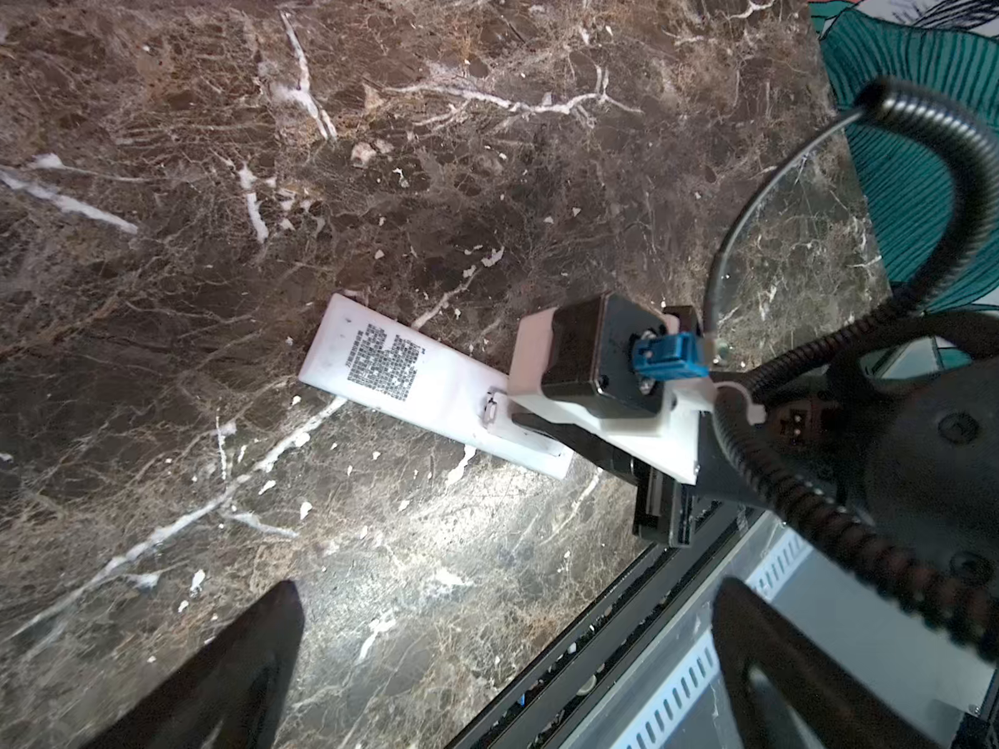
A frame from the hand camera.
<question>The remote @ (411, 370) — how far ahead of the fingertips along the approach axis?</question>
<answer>156 mm</answer>
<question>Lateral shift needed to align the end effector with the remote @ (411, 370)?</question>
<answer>left by 51 mm</answer>
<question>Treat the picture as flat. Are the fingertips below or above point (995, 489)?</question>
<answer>below</answer>
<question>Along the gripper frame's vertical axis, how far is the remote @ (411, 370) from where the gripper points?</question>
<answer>down by 26 mm</answer>
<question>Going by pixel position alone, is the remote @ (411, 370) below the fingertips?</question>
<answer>no</answer>
